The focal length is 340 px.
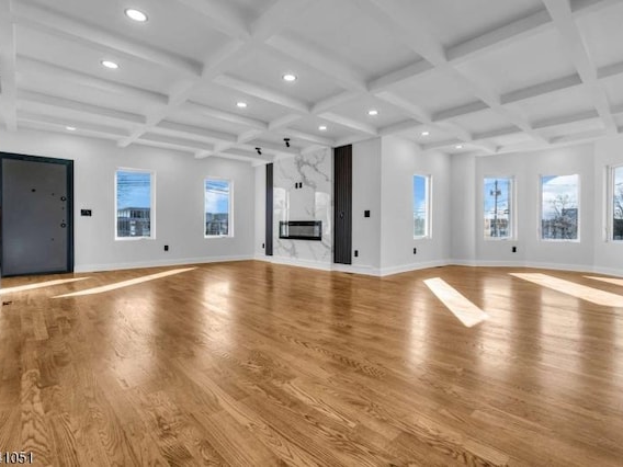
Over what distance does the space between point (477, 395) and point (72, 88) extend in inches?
216

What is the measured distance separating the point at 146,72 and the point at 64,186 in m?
3.84

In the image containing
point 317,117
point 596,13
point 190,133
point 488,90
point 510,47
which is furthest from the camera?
point 190,133

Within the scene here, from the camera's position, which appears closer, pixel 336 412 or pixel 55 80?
pixel 336 412

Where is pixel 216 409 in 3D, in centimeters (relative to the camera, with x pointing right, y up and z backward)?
(-46, -86, -168)

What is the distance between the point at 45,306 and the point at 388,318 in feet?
12.4

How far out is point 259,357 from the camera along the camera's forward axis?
7.68 feet

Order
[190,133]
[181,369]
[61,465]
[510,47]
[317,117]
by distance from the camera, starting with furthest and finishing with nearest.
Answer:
[190,133], [317,117], [510,47], [181,369], [61,465]

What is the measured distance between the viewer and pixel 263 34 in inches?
115

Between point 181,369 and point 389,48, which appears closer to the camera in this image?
point 181,369

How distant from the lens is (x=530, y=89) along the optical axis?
4.20 meters

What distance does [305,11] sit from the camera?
2.82 metres

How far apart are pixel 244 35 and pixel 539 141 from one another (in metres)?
6.16

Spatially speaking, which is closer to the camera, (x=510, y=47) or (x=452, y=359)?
(x=452, y=359)

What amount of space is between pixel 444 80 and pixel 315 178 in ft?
12.5

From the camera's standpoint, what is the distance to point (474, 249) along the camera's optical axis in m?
7.75

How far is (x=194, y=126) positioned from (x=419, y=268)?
17.2ft

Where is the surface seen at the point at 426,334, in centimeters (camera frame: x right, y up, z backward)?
(97, -85, -282)

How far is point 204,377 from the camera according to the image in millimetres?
2041

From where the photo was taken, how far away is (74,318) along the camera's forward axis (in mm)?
3404

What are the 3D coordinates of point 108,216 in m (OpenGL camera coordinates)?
(-4.08, 0.34, -7.02)

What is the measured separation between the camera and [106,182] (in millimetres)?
7018

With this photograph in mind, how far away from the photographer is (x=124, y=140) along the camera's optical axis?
670 cm
